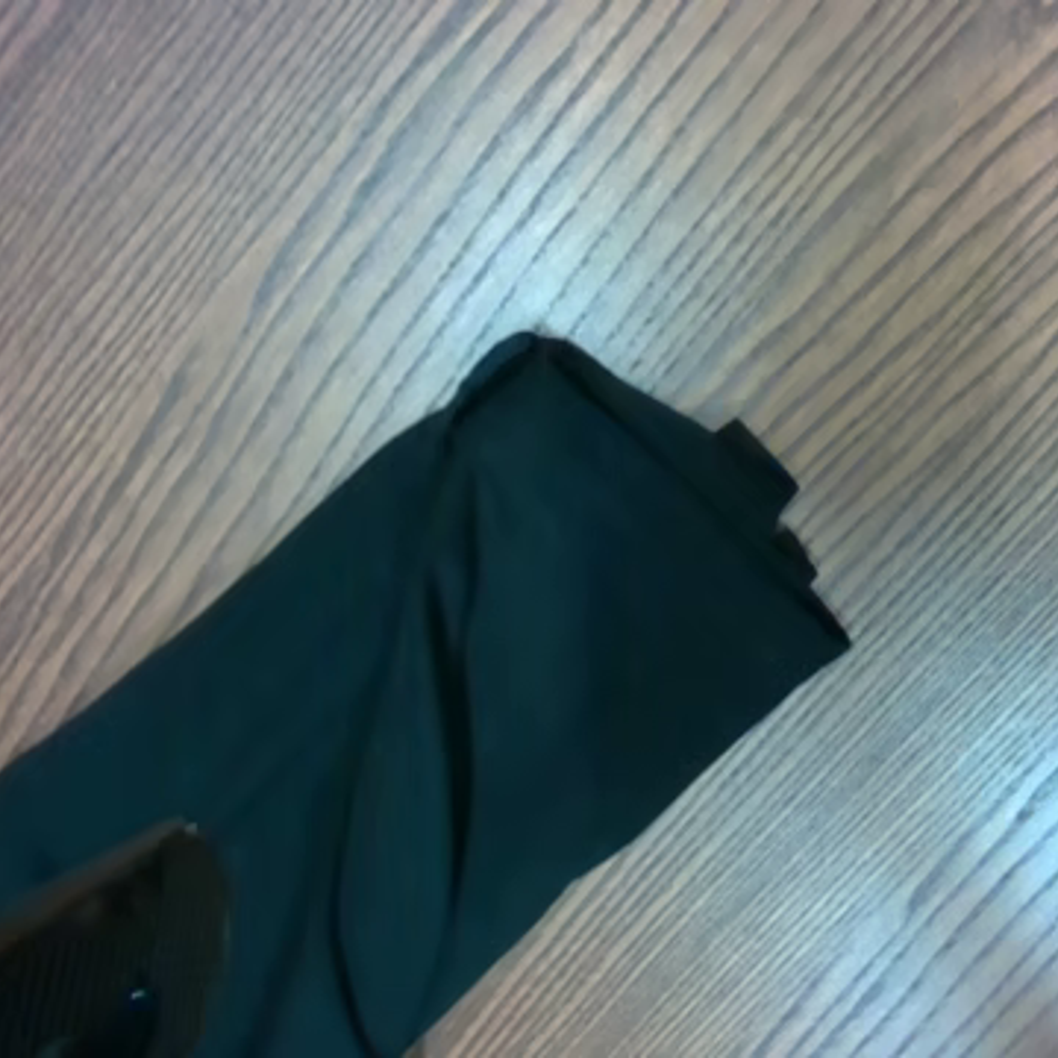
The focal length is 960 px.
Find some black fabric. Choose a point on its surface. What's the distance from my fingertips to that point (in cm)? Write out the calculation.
Where the fingertips would meet: pixel (665, 875), depth ~ 9.5 cm
Black fabric: pixel (521, 627), depth ~ 28.8 cm
Forward = object depth - fingertip depth = 28.8 - 9.5 = 19.3 cm
Right of the fingertips ~ -4.4 cm
Down from the fingertips ~ -0.4 cm
Distance = sqrt(forward**2 + right**2 + down**2) = sqrt(19.3**2 + (-4.4)**2 + (-0.4)**2) = 19.8 cm
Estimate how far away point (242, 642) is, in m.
0.30
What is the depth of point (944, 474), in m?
0.29
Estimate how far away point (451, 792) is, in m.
0.30
